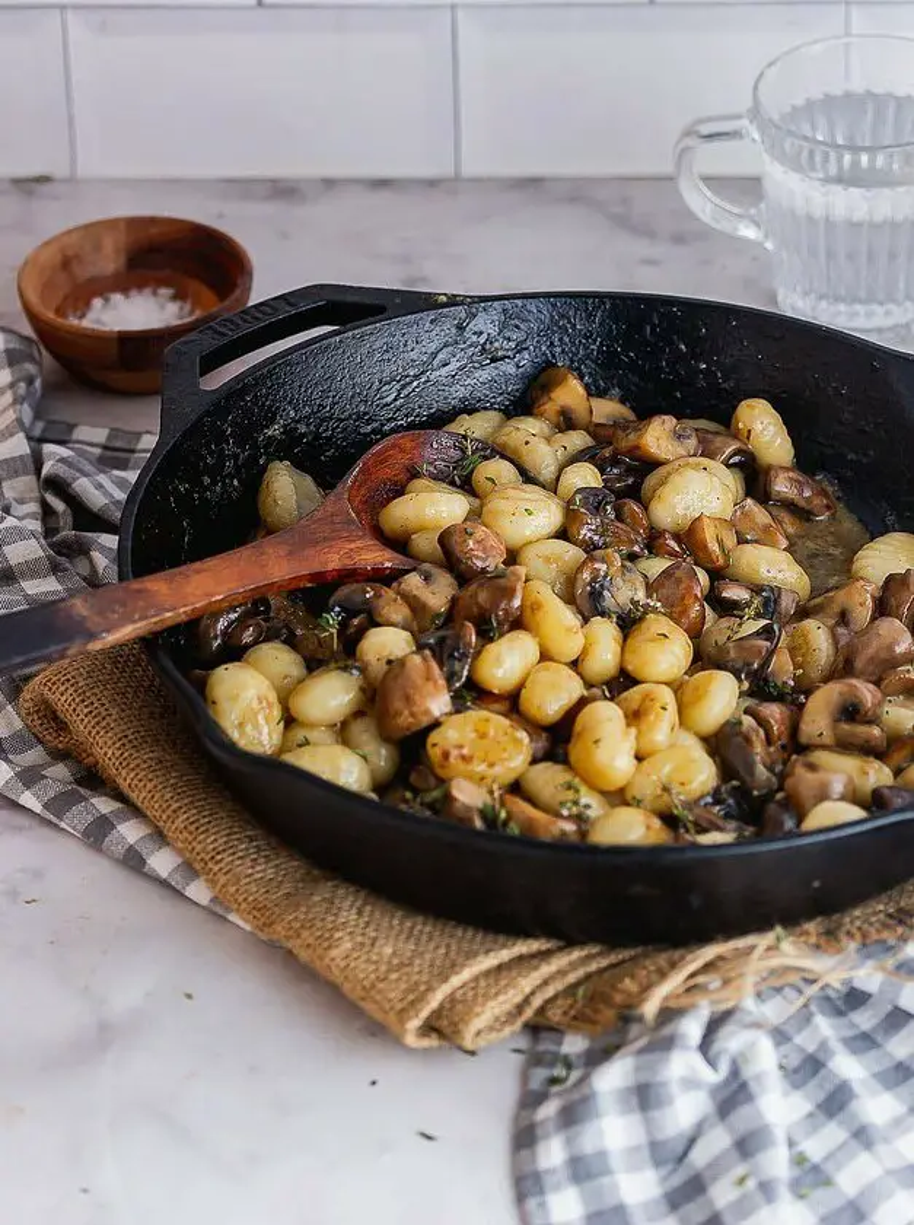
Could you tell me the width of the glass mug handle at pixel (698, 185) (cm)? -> 3.8 centimetres
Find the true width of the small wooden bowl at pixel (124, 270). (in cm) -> 9.7 centimetres
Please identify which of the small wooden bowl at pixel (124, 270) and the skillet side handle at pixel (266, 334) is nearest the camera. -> The skillet side handle
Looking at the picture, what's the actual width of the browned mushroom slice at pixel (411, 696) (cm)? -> 2.5 centimetres
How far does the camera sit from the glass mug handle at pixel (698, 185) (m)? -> 1.101 metres
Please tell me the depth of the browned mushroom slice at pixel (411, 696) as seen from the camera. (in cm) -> 83.4 centimetres
